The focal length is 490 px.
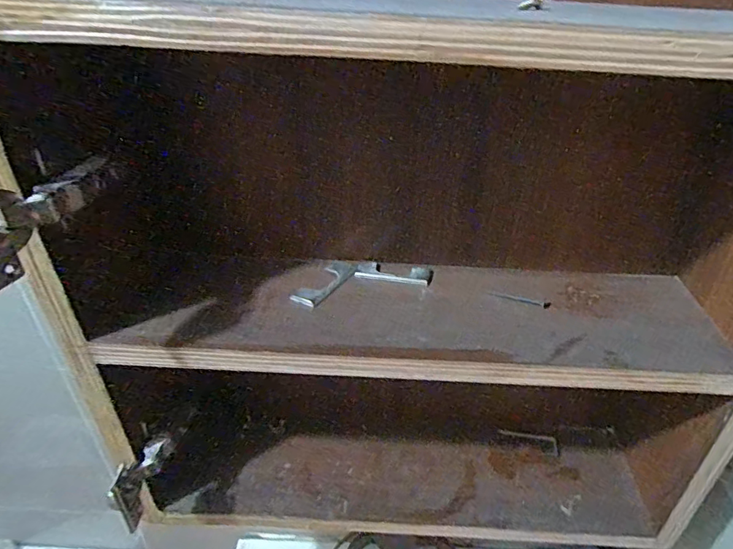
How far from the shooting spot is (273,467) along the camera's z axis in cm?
50.4

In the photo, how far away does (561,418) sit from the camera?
1.768 feet

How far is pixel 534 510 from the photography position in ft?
1.508

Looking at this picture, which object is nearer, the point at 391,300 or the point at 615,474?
the point at 391,300

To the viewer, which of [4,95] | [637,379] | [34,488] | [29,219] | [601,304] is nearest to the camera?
[4,95]

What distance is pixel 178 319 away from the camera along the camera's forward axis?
1.252ft

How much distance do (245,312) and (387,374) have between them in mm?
125

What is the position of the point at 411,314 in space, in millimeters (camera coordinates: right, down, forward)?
(37, 32, 381)

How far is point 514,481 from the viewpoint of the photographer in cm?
48.6

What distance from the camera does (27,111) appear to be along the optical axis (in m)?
0.271

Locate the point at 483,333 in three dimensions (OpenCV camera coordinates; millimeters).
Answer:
(88, 44, 356)

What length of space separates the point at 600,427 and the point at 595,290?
0.208 meters

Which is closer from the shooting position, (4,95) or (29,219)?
(4,95)

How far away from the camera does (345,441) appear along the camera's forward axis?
1.748 ft

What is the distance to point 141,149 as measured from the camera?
13.31 inches

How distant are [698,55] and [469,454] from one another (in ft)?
1.387

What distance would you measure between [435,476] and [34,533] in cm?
77.8

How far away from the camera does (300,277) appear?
0.417m

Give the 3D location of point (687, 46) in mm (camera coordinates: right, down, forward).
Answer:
(149, -105, 214)

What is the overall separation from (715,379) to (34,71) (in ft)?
1.490

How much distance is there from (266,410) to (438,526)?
0.680ft

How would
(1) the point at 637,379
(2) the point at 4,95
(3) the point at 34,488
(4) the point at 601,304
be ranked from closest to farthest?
(2) the point at 4,95 → (1) the point at 637,379 → (4) the point at 601,304 → (3) the point at 34,488

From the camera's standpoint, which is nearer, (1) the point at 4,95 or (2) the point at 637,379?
(1) the point at 4,95
